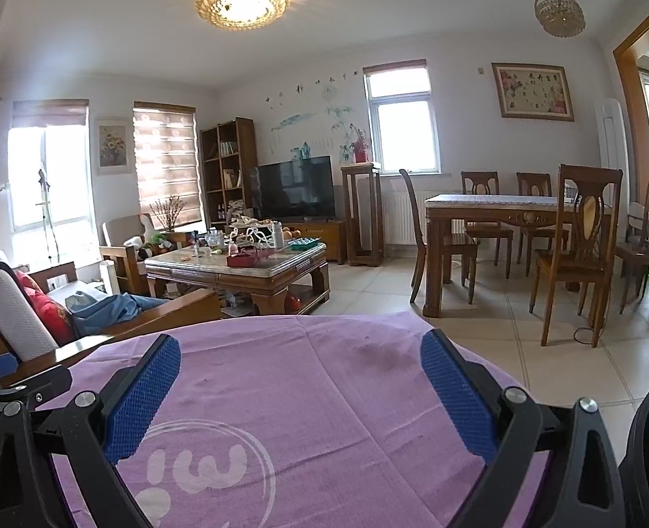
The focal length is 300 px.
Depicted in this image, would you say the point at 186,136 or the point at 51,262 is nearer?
the point at 51,262

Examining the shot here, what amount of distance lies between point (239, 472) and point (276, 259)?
5.999 feet

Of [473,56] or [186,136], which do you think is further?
[186,136]

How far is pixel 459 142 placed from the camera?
2890 mm

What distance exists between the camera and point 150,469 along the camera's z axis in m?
0.173

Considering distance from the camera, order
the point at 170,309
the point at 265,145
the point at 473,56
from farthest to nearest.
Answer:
1. the point at 265,145
2. the point at 473,56
3. the point at 170,309

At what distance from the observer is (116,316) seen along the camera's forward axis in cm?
78.1

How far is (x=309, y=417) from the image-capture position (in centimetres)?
25.1

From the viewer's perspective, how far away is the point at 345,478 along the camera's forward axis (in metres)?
0.180

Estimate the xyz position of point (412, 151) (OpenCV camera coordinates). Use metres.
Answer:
(1.039, -1.285, 3.216)

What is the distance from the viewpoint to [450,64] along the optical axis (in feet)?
8.705

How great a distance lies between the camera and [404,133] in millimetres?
3203

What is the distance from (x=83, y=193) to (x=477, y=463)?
12.516 feet

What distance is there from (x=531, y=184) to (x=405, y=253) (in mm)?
1709

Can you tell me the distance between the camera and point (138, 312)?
0.868m

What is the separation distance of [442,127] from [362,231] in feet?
5.040

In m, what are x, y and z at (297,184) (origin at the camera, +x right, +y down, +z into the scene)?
(-0.324, -0.987, 3.643)

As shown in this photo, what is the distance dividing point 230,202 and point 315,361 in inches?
165.27

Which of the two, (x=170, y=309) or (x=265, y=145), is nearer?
(x=170, y=309)

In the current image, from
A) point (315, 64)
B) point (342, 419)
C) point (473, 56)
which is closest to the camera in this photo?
point (342, 419)

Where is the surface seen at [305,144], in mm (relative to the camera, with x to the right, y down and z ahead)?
(-236, -1555, 3720)

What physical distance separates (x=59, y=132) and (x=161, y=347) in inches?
150.21

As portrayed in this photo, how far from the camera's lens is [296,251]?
2133 mm
